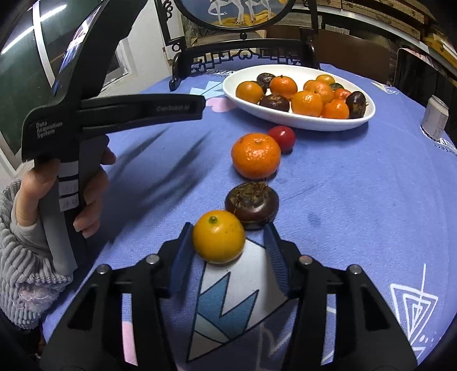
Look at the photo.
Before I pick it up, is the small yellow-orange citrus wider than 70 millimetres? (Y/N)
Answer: N
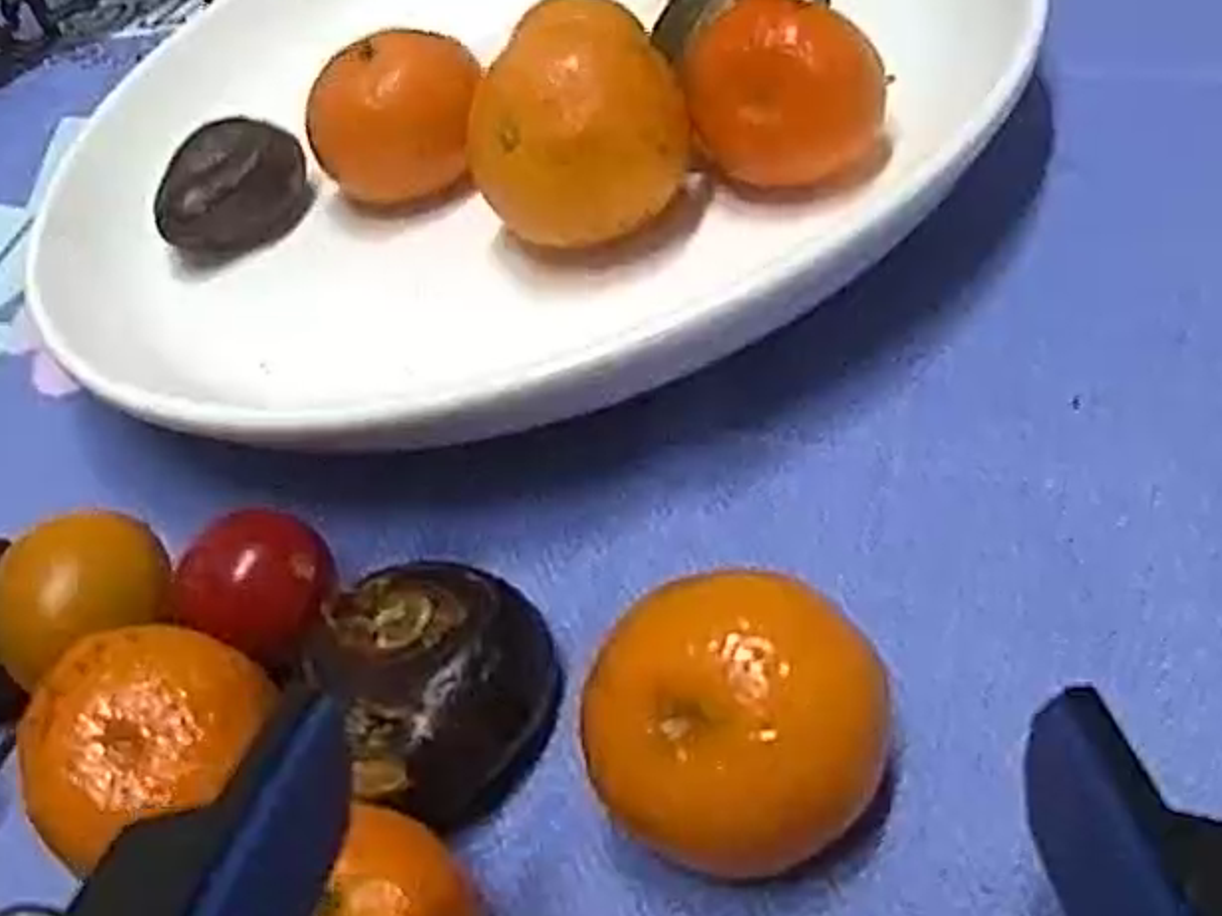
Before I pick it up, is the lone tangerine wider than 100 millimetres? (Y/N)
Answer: N
